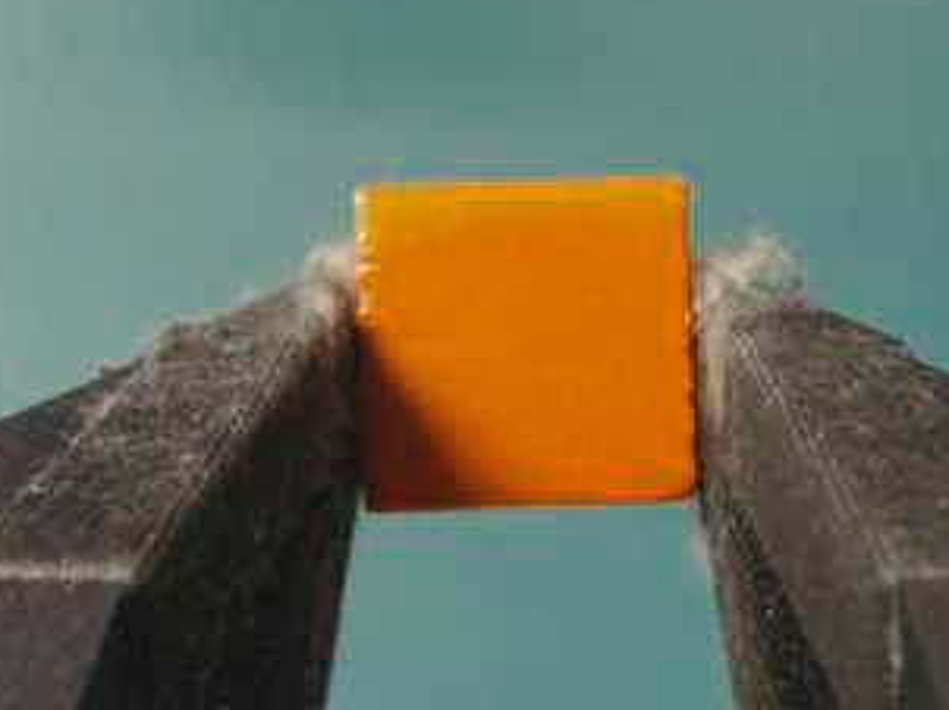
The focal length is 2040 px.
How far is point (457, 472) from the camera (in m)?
0.157
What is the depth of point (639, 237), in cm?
15.6
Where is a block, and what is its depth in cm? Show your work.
Position in the image: (526, 340)
Edge pixels: (524, 181), (530, 508)
Size in pixels = √((530 - 524)² + (508 - 181)²) = 327 px
Actual size ≈ 2.5 cm
Distance from the camera = focal length × actual size / size in pixels = 2040 × 2.5 / 327 = 15.6 cm
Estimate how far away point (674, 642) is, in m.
0.317
